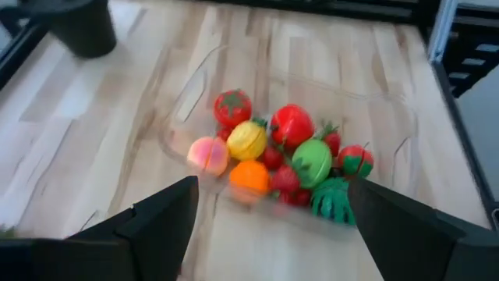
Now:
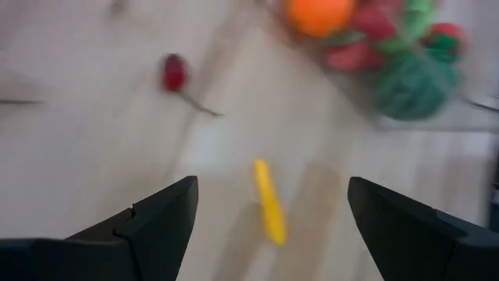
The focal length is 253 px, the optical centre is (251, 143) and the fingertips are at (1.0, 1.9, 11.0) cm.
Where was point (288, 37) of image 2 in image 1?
[241, 207]
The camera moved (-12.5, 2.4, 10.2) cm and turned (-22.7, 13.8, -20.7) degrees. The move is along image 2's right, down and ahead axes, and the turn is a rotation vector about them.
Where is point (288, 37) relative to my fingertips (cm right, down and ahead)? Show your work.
Match in image 1: (241, 207)
Lens distortion: small
Corrected for the turn = (241, 207) rotated by (22.7, -13.8, 20.7) degrees = (175, 88)
Disparity in x = 175 − 288 = -113 px
Pixels from centre = 175 − 251 = -76 px
Depth = (focal length × move right − pixels from centre × move ahead) / disparity = (253 × (-12.5) − (-76) × 10.2) / (-113) = (-3162.5 − (-775.2)) / (-113) = -2387.3 / (-113) = 21.1 cm
Right of the camera = (x − centre x) × depth / focal length = (288 − 251) × 21.1 / 253 = 3.1 cm
Down from the camera = (y − centre y) × depth / focal length = (37 − 143) × 21.1 / 253 = -8.8 cm
Offset = (right, down, depth) − fingertips = (3.1, -8.8, 21.1) − (1.0, 1.9, 11.0) = (2.1, -10.7, 10.1) cm
Would the fingertips close on that exact spot? no
